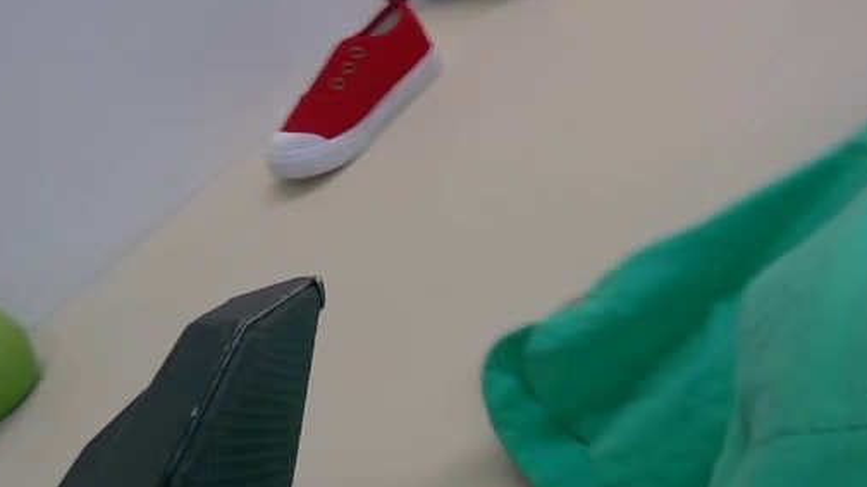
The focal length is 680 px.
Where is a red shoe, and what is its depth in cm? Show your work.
Pixel: (353, 92)
Edges: (275, 175), (423, 24)
Apparent span = sqrt((423 - 275)^2 + (175 - 24)^2) = 211 px
Physical span: about 16.3 cm
Depth = focal length * physical span / apparent span = 680 * 16.3 / 211 = 52.5 cm
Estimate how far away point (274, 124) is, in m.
0.56
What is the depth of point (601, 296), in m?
0.23
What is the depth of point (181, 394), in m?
0.07
